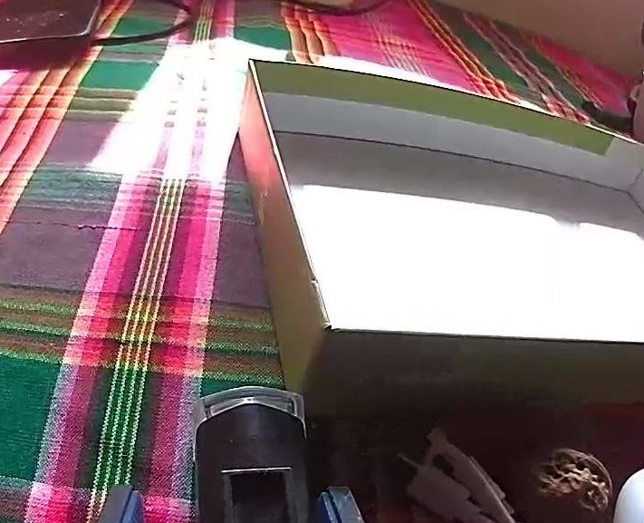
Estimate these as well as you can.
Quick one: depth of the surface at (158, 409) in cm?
13.8 cm.
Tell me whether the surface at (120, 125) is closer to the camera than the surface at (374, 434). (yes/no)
No.
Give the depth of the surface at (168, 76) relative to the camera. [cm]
27.7 cm.
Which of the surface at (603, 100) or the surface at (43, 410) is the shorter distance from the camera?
The surface at (43, 410).
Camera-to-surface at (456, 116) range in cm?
26.2 cm.
